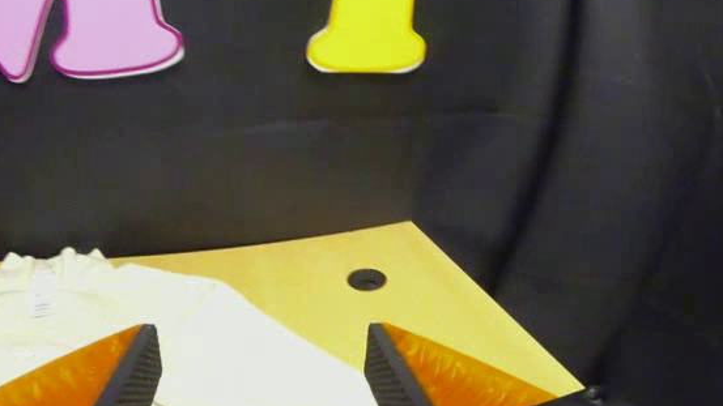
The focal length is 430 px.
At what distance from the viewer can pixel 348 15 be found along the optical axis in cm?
47.0

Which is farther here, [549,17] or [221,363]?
[549,17]

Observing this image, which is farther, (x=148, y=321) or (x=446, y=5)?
(x=446, y=5)

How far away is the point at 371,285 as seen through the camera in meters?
0.555

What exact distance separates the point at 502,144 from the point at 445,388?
0.601 m

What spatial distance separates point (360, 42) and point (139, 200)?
1.246 feet

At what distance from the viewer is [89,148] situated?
430mm

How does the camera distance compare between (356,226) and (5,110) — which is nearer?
(5,110)

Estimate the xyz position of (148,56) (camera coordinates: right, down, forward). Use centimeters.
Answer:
(-23.1, -18.3, 39.1)

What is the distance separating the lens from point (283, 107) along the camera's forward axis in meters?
0.503

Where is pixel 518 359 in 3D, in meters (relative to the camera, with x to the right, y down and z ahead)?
(0.186, 0.200, 0.419)

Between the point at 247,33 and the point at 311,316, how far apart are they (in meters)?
0.391

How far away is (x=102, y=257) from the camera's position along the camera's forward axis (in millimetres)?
534

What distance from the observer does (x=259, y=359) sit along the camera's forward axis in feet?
1.368

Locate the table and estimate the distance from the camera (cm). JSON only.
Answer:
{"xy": [324, 281], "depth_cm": 55.7}

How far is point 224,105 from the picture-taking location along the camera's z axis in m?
0.470

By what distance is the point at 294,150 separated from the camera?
54.8 cm

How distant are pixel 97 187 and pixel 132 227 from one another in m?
0.092
